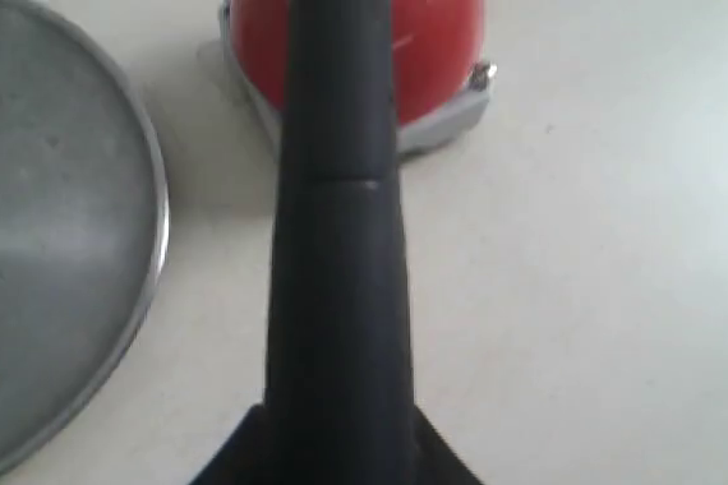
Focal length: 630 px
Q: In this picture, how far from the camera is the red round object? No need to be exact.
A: Close to 21 cm.
